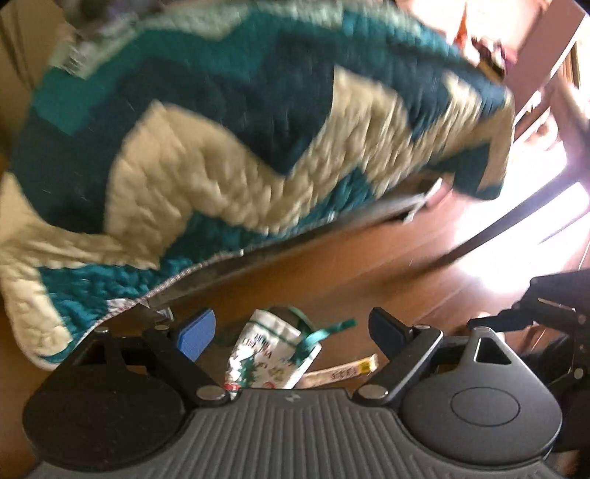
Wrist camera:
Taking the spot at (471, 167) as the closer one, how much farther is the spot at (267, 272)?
about 13.2 centimeters
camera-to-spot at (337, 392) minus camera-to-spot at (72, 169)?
about -7.4 centimeters
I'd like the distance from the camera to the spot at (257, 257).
about 41.8 centimeters
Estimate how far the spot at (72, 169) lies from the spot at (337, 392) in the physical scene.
about 19.4 centimeters
